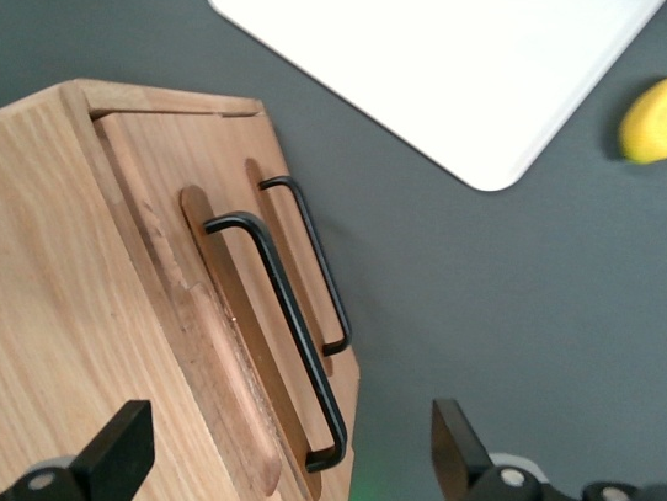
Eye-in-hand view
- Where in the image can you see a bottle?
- Not in view
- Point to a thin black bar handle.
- (297, 326)
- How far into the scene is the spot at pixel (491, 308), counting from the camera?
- 0.543 meters
